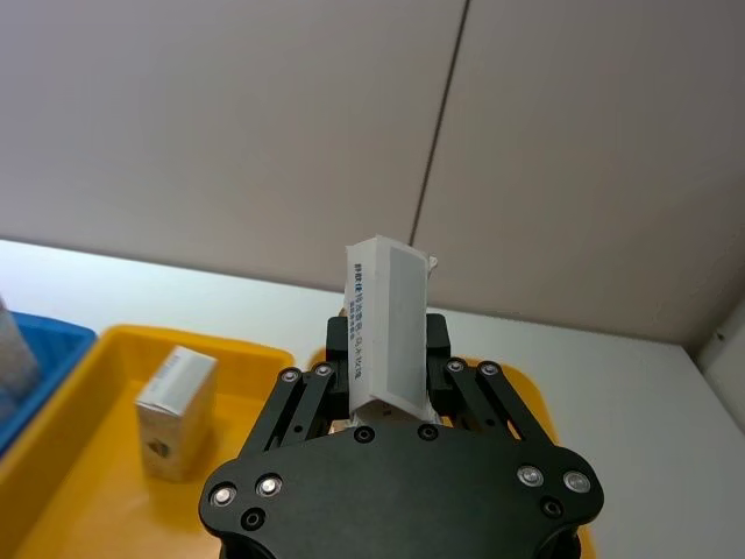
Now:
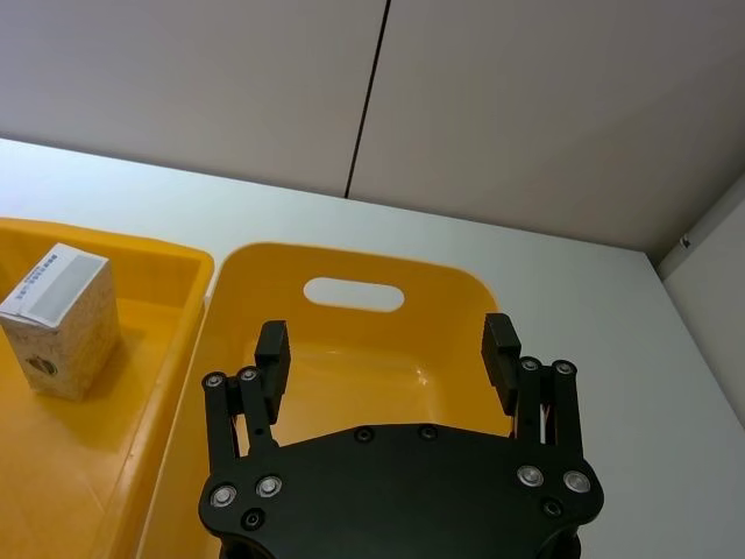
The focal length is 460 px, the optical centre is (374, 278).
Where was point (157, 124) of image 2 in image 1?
[240, 244]
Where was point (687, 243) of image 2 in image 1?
[721, 337]
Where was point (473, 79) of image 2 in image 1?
[505, 201]
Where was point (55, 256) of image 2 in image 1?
[176, 357]
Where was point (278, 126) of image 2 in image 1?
[340, 243]
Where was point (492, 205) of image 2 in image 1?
[529, 305]
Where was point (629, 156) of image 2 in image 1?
[651, 259]
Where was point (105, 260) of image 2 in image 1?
[214, 359]
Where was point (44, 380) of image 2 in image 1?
[156, 462]
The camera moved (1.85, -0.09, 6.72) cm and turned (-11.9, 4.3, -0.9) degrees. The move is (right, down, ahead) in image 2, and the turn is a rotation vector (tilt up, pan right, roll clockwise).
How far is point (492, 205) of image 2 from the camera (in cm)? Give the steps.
Same point in image 1: (529, 305)
Lens distortion: small
Without the rotation = (529, 305) rotated by (11.9, -4.3, 0.9) degrees = (493, 211)
Parallax in y = 211 − 205 = 6 px, too small to triangulate
Estimated depth ≈ 58.6 cm
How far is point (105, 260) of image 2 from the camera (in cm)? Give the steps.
Same point in image 1: (214, 359)
Lens distortion: small
Without the rotation = (214, 359) rotated by (11.9, -4.3, 0.9) degrees = (176, 261)
Parallax in x = 176 − 105 = 71 px
Pixels from centre = 176 − 374 = -198 px
Depth = (focal length × move right − pixels from centre × move ahead) ÷ parallax = (460 × 1.85 − (-198) × 6.72) ÷ 71 = (851 − (-1330.56)) ÷ 71 = 2181.56 ÷ 71 = 30.7 cm
